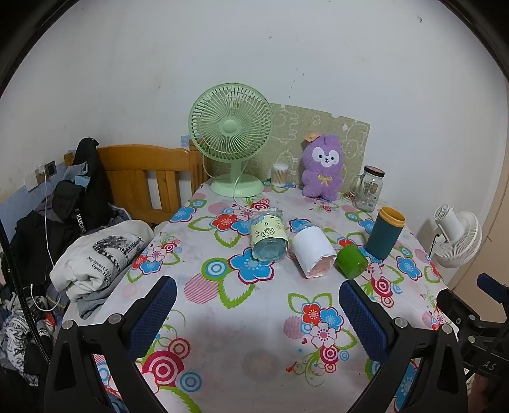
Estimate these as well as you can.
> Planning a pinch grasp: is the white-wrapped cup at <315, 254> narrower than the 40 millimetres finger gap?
no
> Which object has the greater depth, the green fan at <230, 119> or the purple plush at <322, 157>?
the purple plush
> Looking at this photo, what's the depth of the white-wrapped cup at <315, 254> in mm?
298 millimetres
